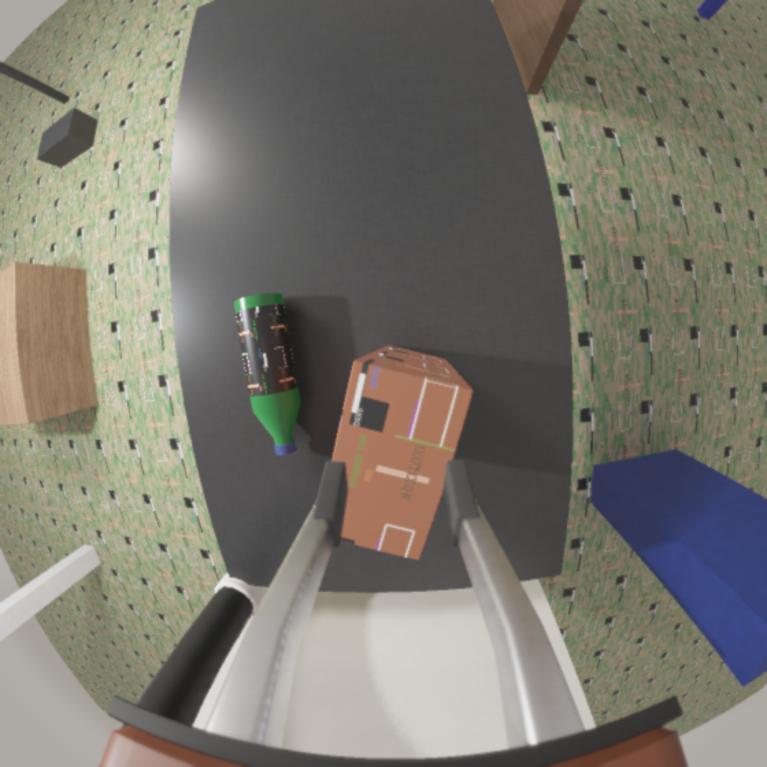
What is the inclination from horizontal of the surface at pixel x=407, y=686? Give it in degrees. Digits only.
90
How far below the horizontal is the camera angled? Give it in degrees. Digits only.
80
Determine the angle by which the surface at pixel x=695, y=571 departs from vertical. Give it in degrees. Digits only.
0
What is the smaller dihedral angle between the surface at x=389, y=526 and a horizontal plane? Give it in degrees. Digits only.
0
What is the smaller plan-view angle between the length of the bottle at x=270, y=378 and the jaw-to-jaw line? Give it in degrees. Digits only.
82
